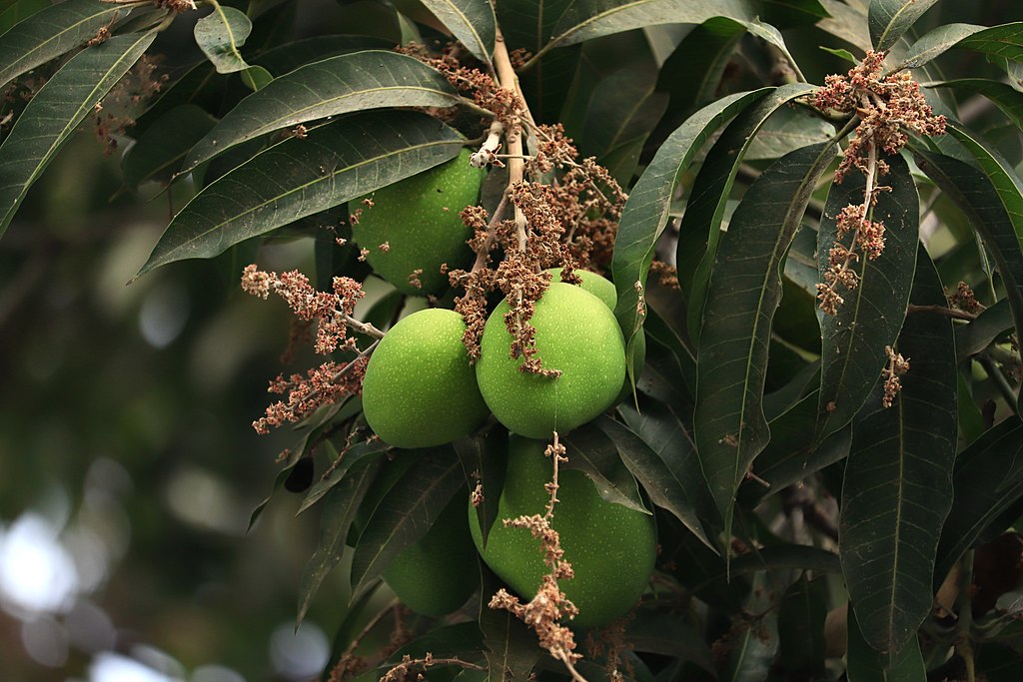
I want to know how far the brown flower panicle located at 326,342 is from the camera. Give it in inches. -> Approximately 30.6 inches
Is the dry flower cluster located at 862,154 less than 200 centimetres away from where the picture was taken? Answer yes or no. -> Yes
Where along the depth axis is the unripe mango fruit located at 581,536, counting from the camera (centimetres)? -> Approximately 79.7 centimetres
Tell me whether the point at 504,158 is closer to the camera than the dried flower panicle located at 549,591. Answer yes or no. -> No
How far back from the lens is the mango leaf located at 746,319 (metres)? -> Approximately 0.791 metres
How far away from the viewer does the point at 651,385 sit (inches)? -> Approximately 34.4 inches
